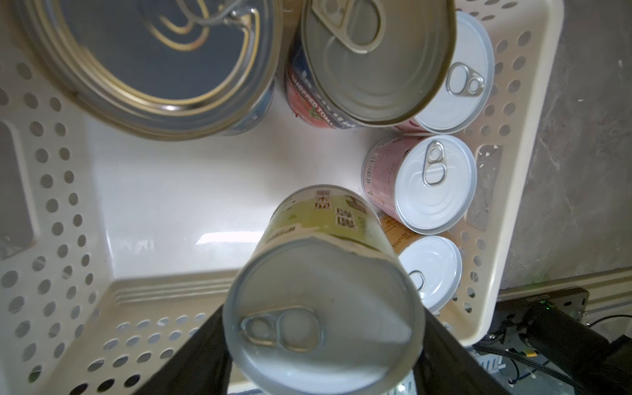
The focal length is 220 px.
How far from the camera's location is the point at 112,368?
15.0cm

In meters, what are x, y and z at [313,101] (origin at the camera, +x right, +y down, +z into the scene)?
(-0.003, -0.050, 0.131)

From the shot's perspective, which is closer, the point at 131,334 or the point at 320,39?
the point at 320,39

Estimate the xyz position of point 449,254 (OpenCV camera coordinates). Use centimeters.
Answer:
(11.8, 5.2, 19.6)

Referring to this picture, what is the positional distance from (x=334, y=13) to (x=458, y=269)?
0.698 feet

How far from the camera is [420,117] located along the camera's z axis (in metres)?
0.16

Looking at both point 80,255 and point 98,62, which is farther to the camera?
point 80,255

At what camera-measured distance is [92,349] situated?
0.515 feet

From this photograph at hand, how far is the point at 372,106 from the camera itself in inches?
4.23

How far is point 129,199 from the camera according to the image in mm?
184

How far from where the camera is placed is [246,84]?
3.56 inches

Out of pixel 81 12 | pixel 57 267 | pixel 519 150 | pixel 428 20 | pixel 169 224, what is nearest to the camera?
pixel 81 12

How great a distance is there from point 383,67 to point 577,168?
1.235 ft

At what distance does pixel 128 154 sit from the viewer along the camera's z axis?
177 millimetres

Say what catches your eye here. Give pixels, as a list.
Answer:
- green can (318, 219)

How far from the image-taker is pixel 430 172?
0.18m

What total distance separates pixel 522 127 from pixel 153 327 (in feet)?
1.07

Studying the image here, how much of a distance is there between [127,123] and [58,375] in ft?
0.56
